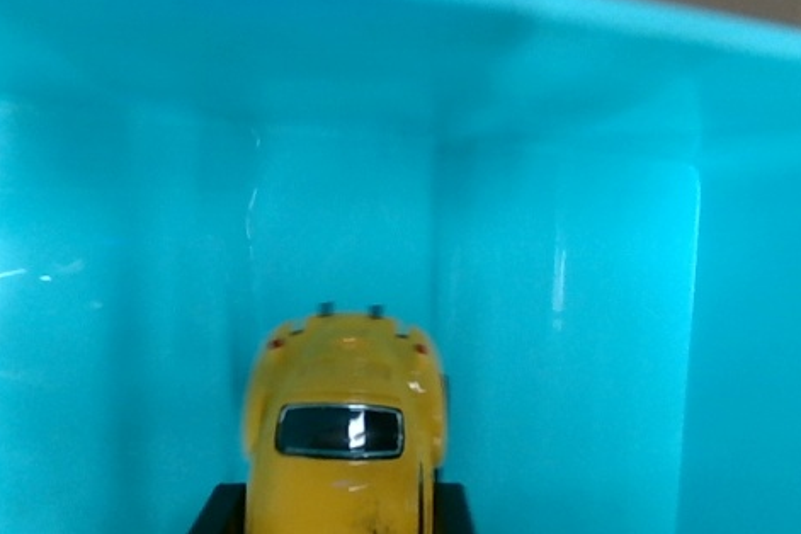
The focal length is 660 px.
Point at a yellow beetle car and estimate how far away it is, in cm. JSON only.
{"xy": [344, 415], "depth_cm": 13.8}
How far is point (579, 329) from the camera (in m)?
0.215
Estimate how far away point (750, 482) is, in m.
0.216
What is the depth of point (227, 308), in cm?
17.7
